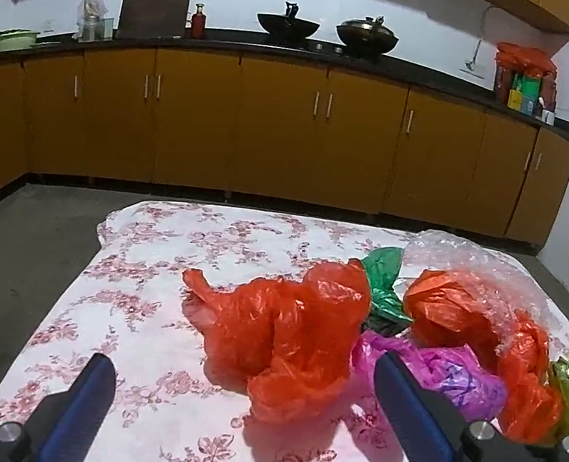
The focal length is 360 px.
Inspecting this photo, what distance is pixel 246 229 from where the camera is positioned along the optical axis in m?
0.402

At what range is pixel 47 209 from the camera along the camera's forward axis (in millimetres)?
1395

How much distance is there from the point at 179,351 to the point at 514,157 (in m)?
1.936

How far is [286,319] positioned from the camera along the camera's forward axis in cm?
17.2

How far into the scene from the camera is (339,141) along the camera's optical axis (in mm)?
1586

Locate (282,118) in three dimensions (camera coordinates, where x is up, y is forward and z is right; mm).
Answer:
(497, 1537, -1)

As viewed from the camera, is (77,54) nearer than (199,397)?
No

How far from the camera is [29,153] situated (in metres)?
1.539

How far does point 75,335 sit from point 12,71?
5.862 feet

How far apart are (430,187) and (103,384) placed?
1.795m

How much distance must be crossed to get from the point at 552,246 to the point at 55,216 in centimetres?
266.2

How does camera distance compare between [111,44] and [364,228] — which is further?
[111,44]

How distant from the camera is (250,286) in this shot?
0.209 metres

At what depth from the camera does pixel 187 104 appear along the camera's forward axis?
149.7 centimetres

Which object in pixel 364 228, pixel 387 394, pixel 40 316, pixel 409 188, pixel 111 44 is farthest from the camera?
pixel 409 188

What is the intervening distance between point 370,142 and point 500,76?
3.818 ft

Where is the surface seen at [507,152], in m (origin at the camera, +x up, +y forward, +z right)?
(0.427, 1.580, 1.156)

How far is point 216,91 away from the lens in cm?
147.7

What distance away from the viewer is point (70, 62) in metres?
1.361

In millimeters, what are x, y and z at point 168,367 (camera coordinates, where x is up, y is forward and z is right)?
(-88, 211, -74)

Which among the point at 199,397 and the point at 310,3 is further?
the point at 310,3

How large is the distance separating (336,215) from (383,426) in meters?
1.609

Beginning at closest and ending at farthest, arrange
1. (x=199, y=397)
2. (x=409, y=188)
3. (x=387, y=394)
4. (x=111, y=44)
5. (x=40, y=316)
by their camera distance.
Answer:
(x=387, y=394) < (x=199, y=397) < (x=40, y=316) < (x=111, y=44) < (x=409, y=188)
